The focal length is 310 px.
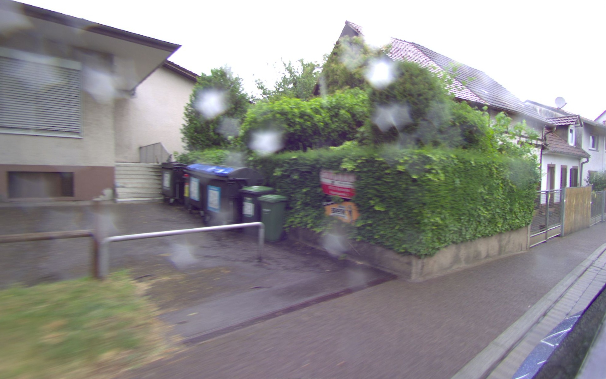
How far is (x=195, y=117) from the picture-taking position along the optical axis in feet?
39.2

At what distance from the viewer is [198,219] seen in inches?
322

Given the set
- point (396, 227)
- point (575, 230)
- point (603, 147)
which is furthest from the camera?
point (603, 147)

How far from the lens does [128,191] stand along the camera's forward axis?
10.8 meters

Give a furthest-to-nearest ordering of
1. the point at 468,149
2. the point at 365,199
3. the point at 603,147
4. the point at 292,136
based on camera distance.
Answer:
the point at 603,147 → the point at 292,136 → the point at 468,149 → the point at 365,199

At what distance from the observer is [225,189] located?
713 cm

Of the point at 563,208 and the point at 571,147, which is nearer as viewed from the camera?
the point at 563,208

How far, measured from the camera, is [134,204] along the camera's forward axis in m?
9.74

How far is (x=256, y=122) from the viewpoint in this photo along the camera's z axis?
8.43 metres

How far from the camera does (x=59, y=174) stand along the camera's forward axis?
32.7 ft

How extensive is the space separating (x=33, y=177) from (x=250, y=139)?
6.87 m

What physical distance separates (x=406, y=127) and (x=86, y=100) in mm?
10305

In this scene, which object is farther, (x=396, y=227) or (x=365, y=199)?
(x=365, y=199)

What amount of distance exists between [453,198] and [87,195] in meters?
10.9

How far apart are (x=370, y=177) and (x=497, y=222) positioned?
312 centimetres

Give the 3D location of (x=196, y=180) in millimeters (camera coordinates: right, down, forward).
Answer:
(-2812, -148, 8581)

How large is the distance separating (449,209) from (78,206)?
31.9 ft

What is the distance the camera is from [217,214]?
24.3ft

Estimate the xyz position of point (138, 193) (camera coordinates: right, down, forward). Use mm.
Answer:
(-5474, 245, 10707)

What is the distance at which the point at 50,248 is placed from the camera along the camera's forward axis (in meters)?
4.99

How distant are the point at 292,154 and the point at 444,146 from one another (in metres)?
3.01

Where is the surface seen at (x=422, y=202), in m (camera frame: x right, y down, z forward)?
(1.77, 0.23, 4.50)

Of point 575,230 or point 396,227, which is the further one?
point 575,230
